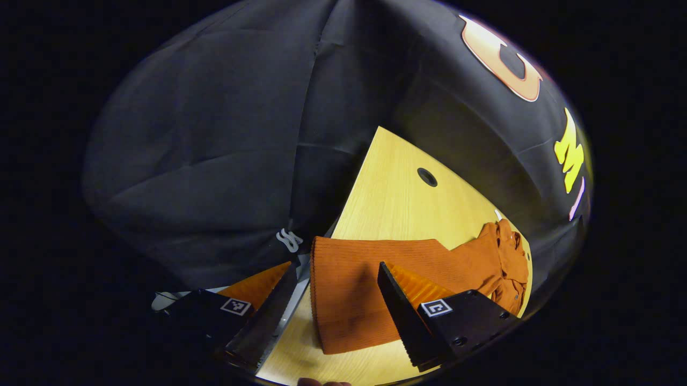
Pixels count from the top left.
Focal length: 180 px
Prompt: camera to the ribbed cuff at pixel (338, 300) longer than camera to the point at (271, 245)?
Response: Nope.

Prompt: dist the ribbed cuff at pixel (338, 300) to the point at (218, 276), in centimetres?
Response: 62.9 cm.

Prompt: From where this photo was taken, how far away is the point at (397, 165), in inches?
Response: 11.3 in.

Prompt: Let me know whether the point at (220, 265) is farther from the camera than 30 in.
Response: Nope.

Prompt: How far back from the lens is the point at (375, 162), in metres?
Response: 0.265 m.

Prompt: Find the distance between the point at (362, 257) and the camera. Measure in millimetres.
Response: 141 mm.

